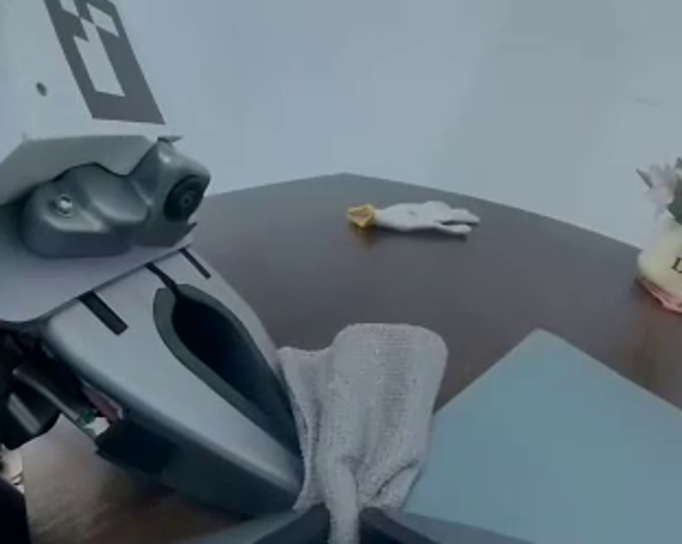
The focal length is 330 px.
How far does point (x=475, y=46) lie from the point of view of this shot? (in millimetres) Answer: 661 mm.
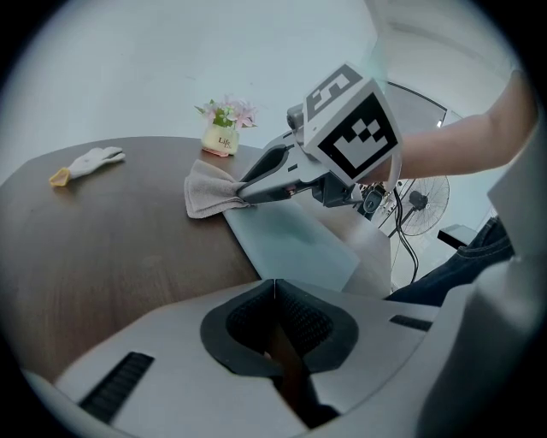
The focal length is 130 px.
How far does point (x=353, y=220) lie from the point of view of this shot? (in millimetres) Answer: 335 mm.
